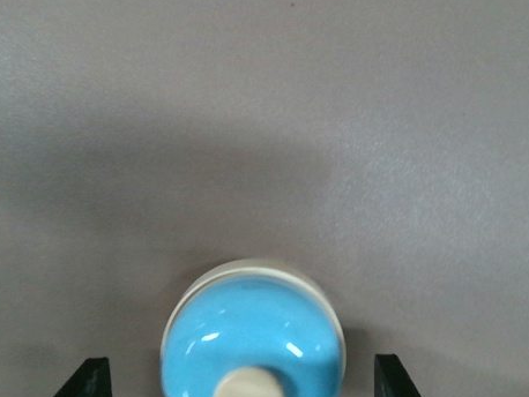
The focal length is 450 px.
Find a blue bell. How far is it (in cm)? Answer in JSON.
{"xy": [252, 376], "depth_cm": 12.6}
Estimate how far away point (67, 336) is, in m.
0.164
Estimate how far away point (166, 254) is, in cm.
16.2
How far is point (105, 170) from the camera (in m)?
0.161
